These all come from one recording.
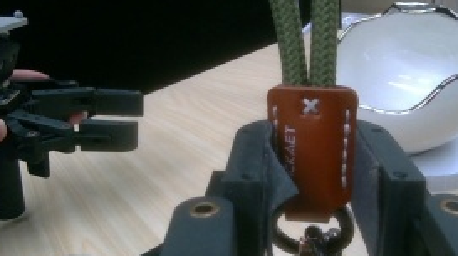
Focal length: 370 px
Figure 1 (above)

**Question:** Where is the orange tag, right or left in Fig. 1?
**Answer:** right

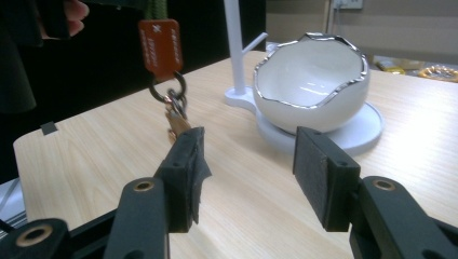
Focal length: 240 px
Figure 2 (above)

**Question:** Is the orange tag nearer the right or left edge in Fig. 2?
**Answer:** left

